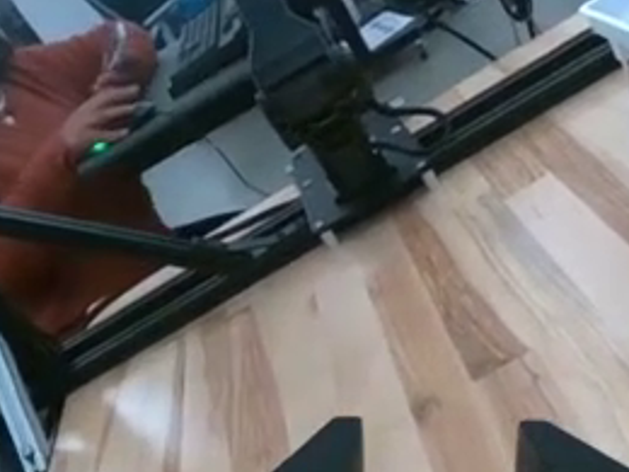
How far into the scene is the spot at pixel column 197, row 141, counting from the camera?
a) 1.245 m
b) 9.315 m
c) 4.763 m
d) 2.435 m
a
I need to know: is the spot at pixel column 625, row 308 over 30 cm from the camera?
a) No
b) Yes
b
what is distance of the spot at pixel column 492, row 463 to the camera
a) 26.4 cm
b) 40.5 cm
b
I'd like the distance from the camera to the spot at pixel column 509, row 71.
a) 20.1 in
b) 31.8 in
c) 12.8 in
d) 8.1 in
b
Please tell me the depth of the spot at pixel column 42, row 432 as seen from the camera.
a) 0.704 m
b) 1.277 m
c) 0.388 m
a
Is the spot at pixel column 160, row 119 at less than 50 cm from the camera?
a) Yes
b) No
b
